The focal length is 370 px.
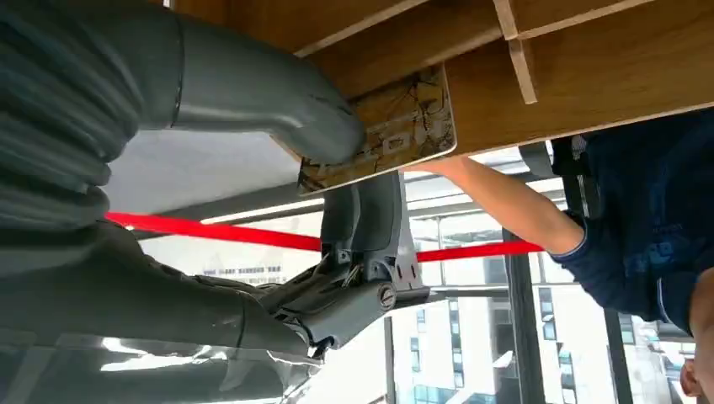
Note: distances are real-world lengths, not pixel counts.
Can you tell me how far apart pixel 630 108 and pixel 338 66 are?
0.318ft

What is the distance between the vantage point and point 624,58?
115mm

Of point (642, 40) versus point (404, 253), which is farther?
point (404, 253)

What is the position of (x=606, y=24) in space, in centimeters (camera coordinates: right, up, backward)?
(8.2, 6.0, -11.9)

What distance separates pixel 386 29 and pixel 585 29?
0.221 ft

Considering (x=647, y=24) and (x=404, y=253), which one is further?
(x=404, y=253)

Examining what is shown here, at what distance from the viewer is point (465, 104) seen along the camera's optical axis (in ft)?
0.462

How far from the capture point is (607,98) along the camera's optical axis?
0.115 m

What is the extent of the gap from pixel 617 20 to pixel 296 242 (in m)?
1.043

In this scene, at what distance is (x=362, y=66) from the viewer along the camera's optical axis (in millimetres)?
131

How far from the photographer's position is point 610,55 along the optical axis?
0.384ft

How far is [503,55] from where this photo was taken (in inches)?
5.37

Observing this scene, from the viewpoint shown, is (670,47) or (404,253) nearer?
(670,47)

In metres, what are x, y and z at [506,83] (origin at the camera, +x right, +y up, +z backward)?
(0.055, 0.045, -0.133)

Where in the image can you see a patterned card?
(383, 135)

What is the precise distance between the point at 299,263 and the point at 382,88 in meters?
3.170

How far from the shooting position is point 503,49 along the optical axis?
0.137 metres

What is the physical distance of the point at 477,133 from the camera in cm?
13.6
